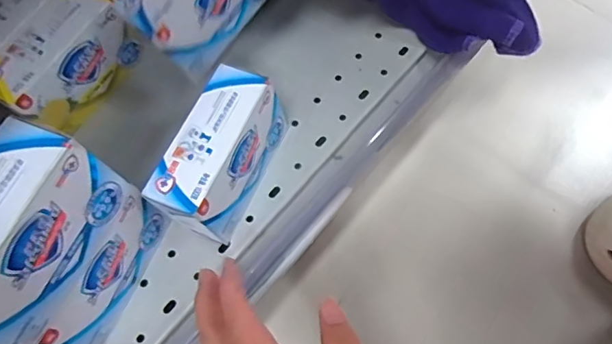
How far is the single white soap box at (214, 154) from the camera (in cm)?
31.6
